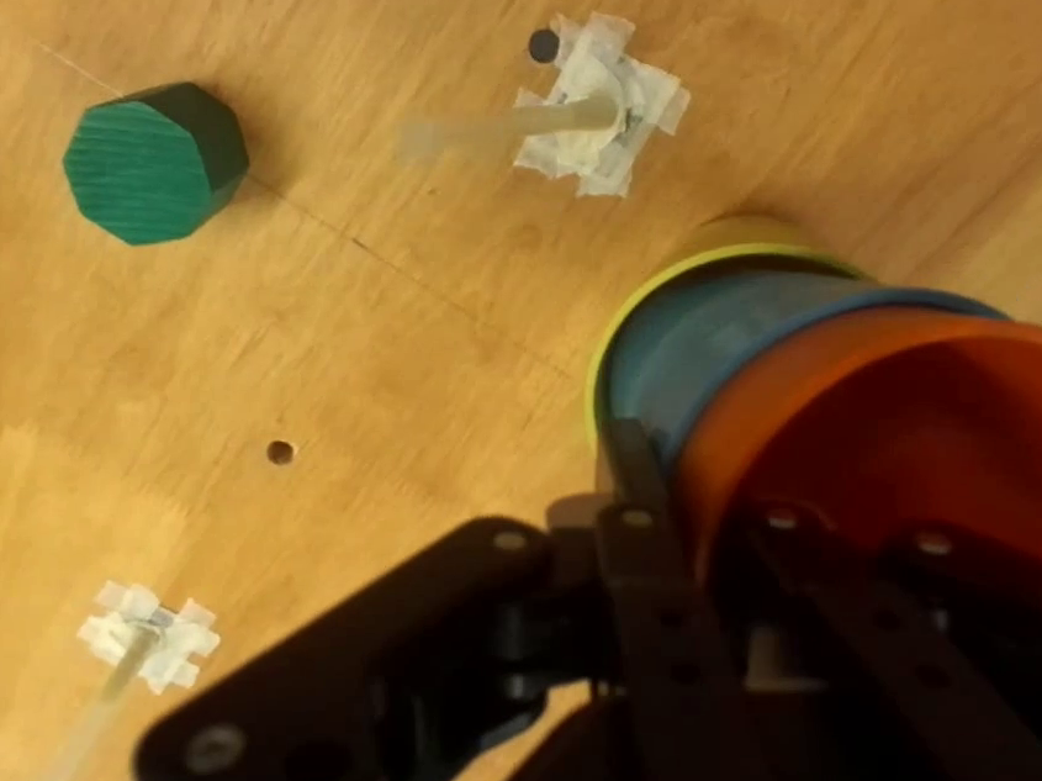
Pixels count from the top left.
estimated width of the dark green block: 4.9 centimetres
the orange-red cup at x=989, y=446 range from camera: 18.0 centimetres
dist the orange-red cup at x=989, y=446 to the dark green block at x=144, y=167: 20.9 centimetres
